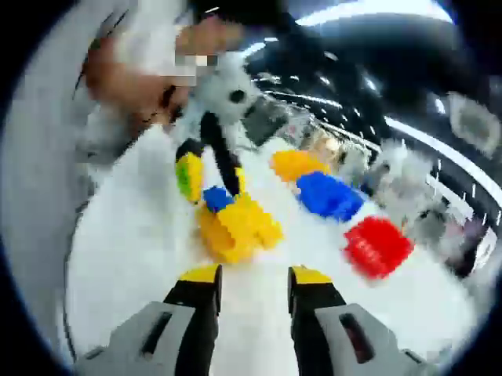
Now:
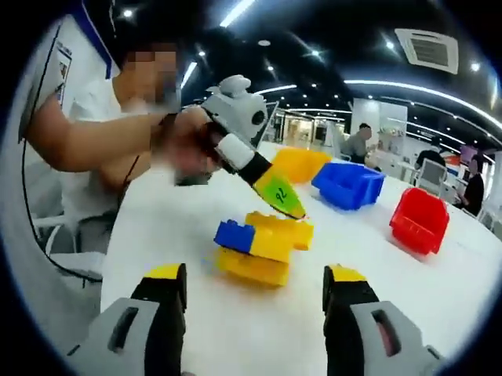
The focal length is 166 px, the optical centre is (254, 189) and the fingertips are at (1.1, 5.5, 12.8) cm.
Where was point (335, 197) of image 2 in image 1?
[311, 202]
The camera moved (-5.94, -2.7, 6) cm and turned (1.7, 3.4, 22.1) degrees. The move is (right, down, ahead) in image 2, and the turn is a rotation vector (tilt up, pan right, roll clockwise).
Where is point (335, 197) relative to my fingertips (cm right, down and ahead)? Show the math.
In image 1: (311, 202)
Lens distortion: too large to triangulate
Depth by eye ~ 31.4 cm
Right of the camera ~ 16.7 cm
Down from the camera ~ 1.7 cm
From the fingertips = (right, down, depth) - fingertips = (16.7, 1.7, 31.4) - (1.1, 5.5, 12.8) = (15.6, -3.8, 18.6) cm
Would closing now pinch that exact spot? no
